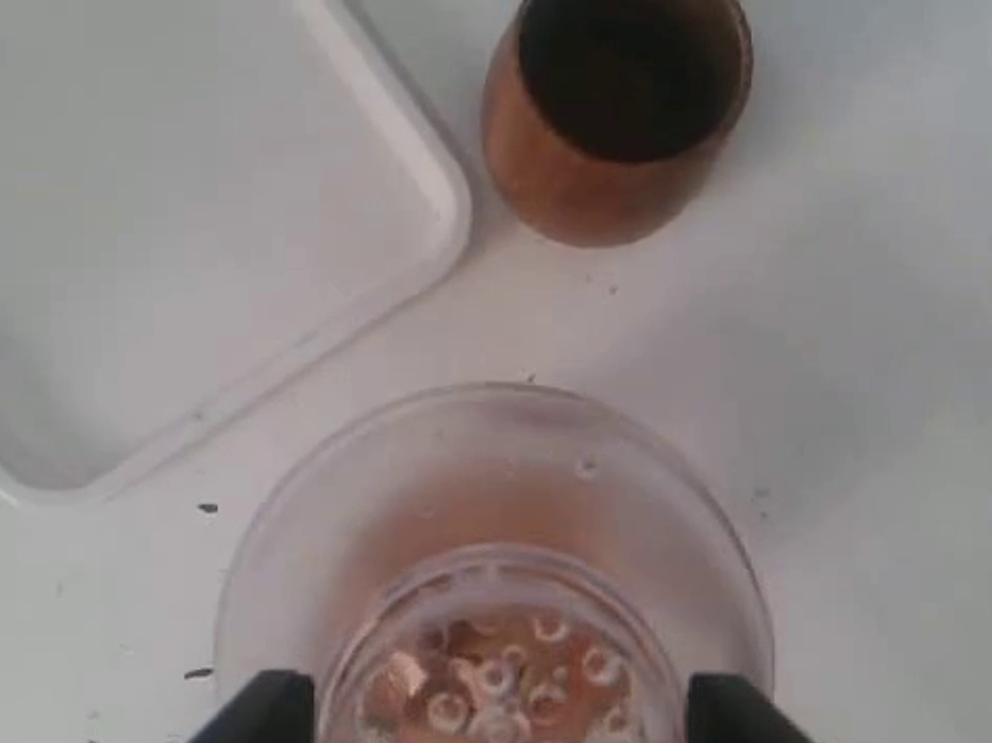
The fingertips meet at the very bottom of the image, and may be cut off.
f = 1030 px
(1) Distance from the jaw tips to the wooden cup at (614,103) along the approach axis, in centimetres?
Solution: 22.8
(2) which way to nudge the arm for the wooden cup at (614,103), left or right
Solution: right
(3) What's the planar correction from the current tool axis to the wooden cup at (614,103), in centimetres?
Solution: right 3.8, up 6.2
